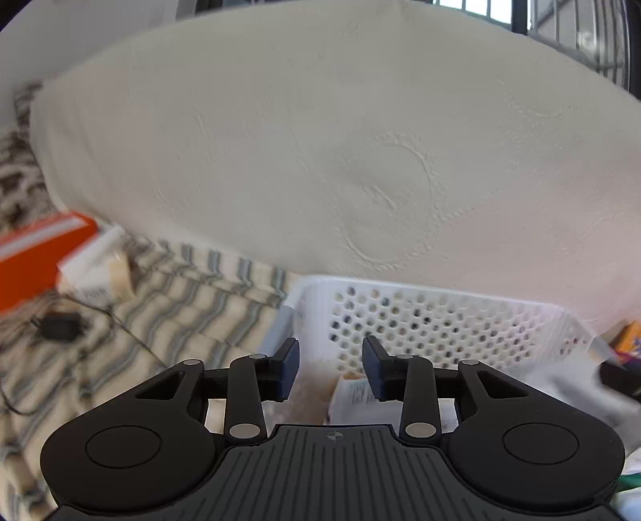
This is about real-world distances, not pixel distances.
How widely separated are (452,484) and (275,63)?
0.500m

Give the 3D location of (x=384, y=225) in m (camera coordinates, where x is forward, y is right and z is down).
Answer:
(0.411, 0.074, -0.064)

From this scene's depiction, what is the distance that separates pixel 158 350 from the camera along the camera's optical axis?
1.085ft

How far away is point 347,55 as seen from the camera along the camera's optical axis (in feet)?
1.141

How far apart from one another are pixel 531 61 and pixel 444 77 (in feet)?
0.492

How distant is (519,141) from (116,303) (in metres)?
0.654

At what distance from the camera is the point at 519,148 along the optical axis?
0.324 meters

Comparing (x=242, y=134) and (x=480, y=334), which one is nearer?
(x=480, y=334)

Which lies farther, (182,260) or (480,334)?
(182,260)

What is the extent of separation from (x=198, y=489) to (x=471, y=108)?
445 millimetres

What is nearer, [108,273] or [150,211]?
[108,273]

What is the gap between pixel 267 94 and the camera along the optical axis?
38.9 centimetres

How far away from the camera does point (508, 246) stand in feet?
1.207

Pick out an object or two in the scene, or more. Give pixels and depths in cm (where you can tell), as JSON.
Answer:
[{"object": "white perforated plastic basket", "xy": [441, 316], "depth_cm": 27.9}, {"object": "small white carton", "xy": [94, 271], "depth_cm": 36.5}, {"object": "orange box", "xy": [36, 256]}, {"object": "white printed packet", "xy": [352, 394]}, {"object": "striped cloth", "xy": [160, 321], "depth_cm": 37.6}, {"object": "black cable plug", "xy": [60, 326]}]

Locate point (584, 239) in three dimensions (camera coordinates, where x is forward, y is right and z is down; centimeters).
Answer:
(32.5, 37.9, -4.8)

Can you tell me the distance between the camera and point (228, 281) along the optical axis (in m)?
0.463

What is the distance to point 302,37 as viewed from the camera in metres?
0.350

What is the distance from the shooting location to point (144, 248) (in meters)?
0.487
